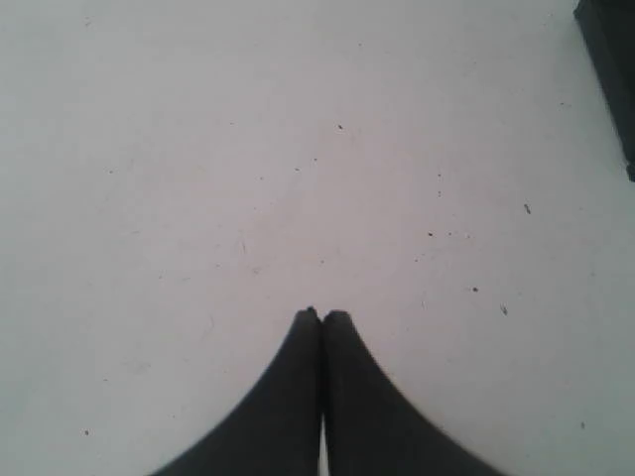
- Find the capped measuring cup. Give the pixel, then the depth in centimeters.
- I can't spot any capped measuring cup.
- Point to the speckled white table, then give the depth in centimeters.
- x=249, y=178, 27.9 centimetres
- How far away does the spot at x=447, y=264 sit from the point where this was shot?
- Approximately 24.3 centimetres.
